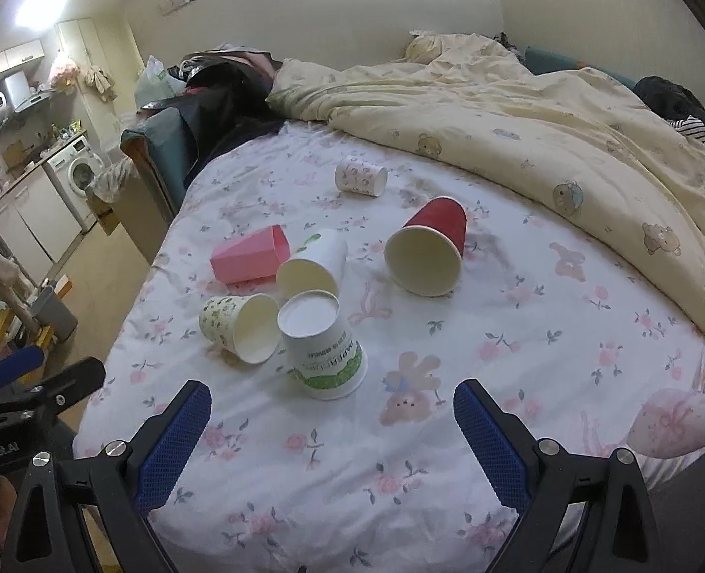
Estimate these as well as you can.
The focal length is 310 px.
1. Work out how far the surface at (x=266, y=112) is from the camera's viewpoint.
103.6 cm
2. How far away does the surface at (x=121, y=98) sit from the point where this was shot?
203.8 cm
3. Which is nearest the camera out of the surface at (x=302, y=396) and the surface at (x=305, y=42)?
the surface at (x=302, y=396)
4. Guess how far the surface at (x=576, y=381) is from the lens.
22.3 cm
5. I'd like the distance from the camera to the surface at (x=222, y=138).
87.4 cm
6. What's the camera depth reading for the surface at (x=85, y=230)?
193.7 cm
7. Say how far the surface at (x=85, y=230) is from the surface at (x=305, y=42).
236.3 cm
